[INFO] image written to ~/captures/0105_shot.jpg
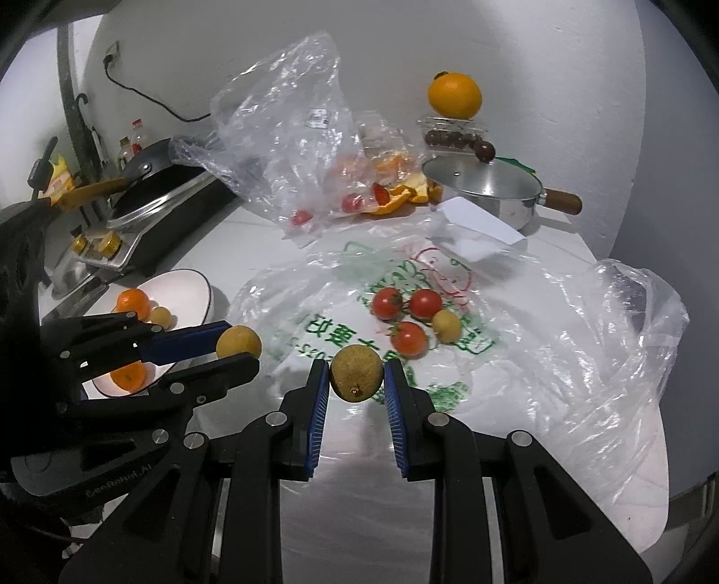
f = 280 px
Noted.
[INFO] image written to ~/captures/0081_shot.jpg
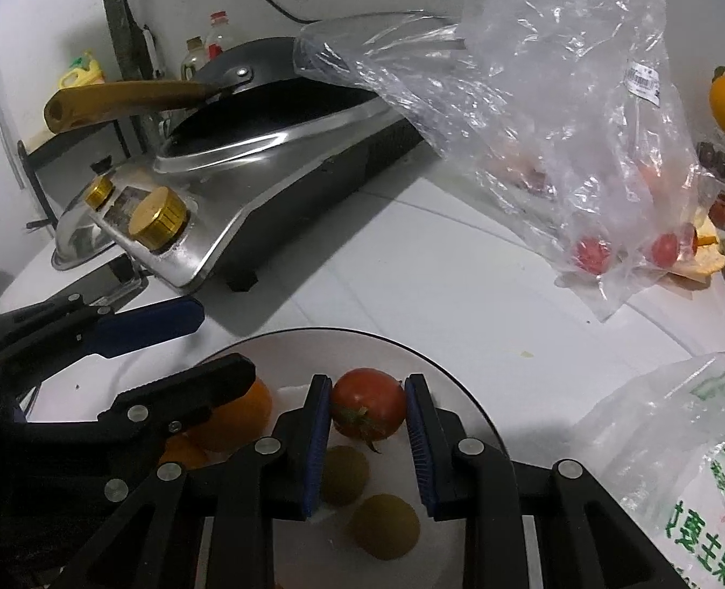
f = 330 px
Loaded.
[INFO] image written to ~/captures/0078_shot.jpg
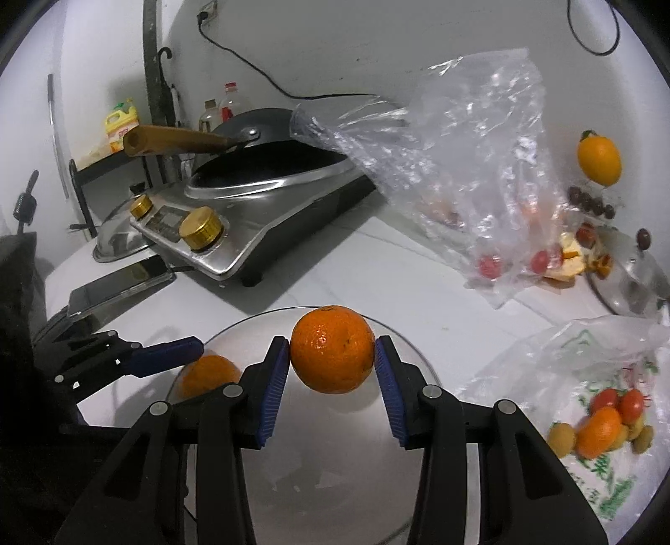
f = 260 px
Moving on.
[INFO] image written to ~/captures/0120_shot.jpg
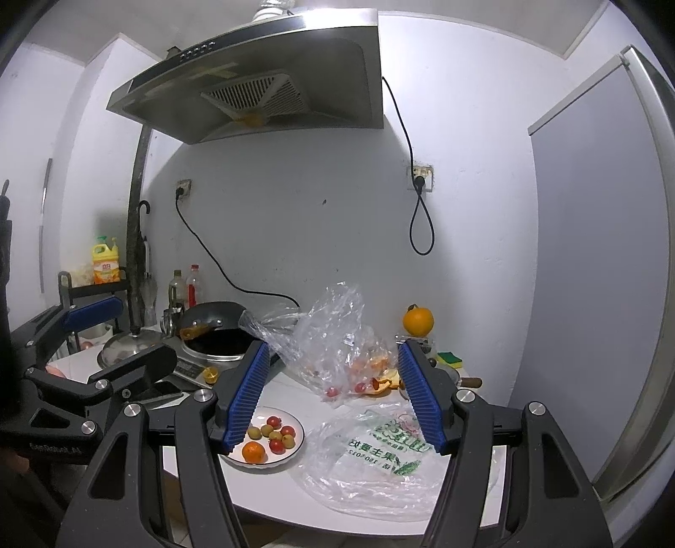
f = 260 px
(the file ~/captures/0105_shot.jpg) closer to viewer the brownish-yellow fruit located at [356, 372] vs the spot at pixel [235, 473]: spot at pixel [235, 473]
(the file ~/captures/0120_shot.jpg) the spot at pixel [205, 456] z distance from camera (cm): 5.1
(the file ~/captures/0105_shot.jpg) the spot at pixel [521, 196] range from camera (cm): 28.9
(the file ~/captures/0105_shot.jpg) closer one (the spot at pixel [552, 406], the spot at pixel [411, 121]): spot at pixel [552, 406]
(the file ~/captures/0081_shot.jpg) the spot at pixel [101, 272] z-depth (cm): 27.4
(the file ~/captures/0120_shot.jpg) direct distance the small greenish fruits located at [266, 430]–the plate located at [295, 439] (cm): 5.9
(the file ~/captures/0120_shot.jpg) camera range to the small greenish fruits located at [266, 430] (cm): 42.6
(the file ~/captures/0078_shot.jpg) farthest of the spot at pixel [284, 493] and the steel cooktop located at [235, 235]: steel cooktop located at [235, 235]
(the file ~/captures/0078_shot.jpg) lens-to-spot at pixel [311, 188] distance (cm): 27.5
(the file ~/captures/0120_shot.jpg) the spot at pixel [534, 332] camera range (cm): 56.4
